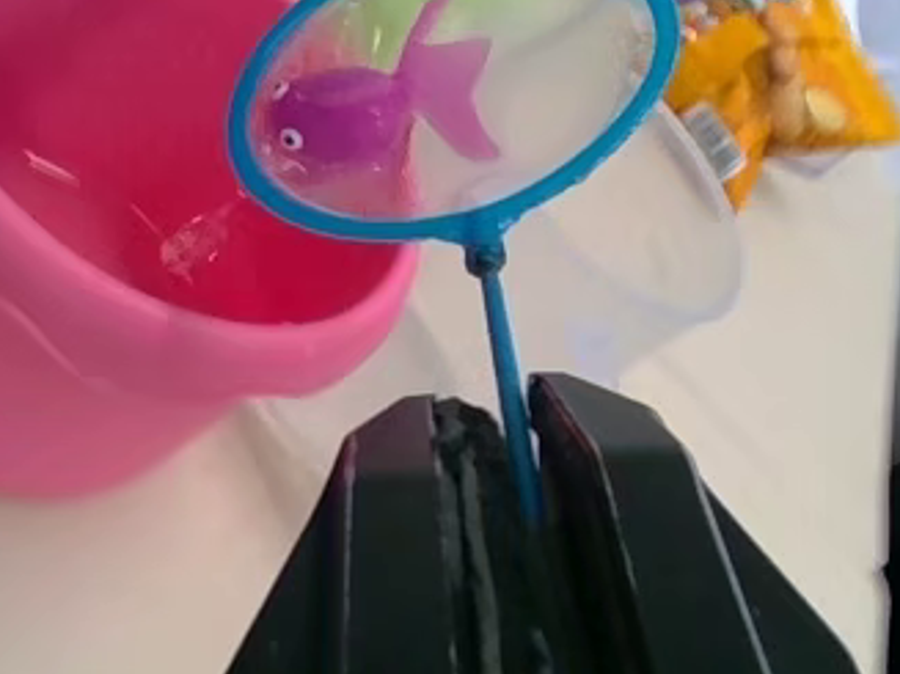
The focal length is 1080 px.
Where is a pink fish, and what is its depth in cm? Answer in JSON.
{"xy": [331, 125], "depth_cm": 18.7}
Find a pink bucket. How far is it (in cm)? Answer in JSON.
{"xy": [56, 284], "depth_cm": 17.4}
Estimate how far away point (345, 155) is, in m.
0.184
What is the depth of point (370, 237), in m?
0.170
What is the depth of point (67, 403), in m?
0.201
